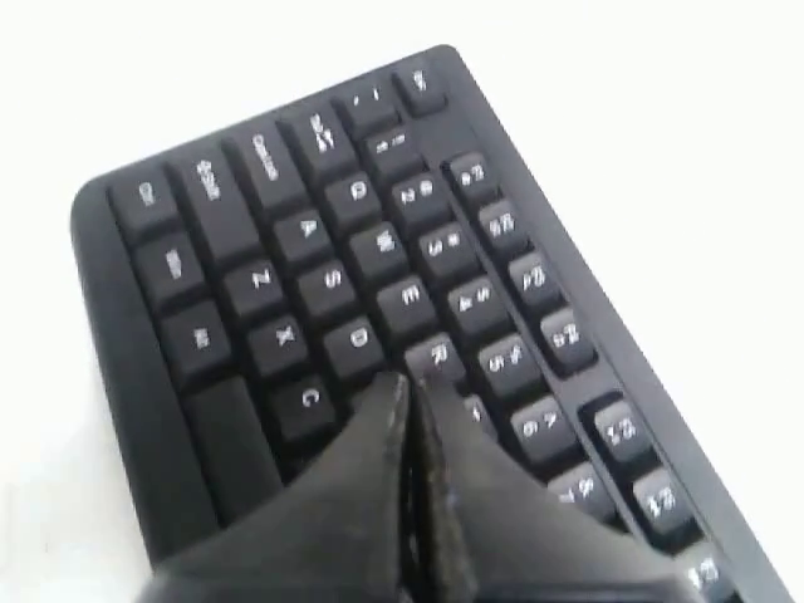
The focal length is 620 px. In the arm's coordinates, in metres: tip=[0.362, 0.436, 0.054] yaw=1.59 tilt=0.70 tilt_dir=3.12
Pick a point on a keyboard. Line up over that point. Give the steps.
Keyboard: at (364, 229)
Where the gripper would land: (393, 466)
Error right in the picture ≈ -0.011 m
Error up in the picture ≈ 0.069 m
Picture right, in the arm's axes = (cos(yaw), sin(yaw)) = (cos(1.59), sin(1.59)) = (-0.019, 1.000)
Picture up, in the arm's axes = (-sin(yaw), cos(yaw)) = (-1.000, -0.019)
Move = error right × picture right + error up × picture up = -0.011 × (-0.019, 1.000) + 0.069 × (-1.000, -0.019) = (-0.069, -0.012) m
Goal = tip + move = (0.362, 0.436) + (-0.069, -0.012) = (0.293, 0.424) m
Distance to move = √((-0.069)² + (-0.012)²) = 0.070 m
Lined up before the move (within 0.02 m)? 0.070 ≥ 0.02, so no
